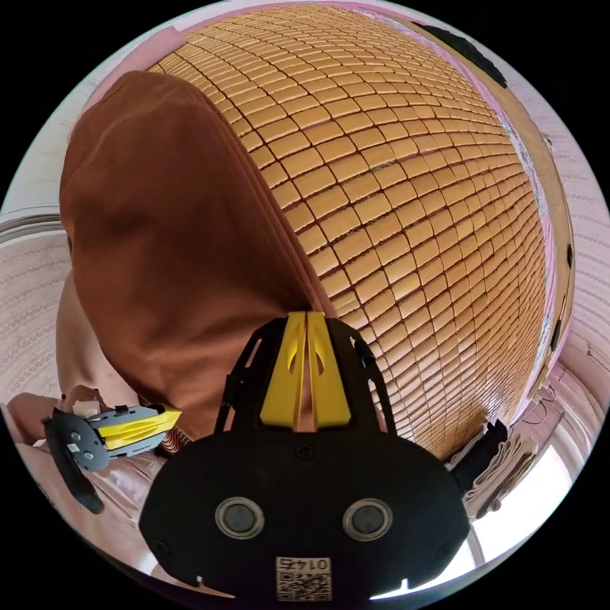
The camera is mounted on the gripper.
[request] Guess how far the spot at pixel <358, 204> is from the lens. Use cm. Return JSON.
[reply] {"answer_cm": 12.9}
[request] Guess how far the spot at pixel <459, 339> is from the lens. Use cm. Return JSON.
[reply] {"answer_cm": 18.4}
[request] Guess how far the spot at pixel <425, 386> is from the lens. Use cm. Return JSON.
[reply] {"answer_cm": 20.1}
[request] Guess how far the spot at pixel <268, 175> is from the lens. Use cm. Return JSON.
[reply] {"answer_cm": 11.6}
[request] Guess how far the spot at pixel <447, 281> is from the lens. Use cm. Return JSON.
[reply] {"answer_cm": 15.9}
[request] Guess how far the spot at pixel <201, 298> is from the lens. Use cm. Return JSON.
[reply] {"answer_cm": 13.5}
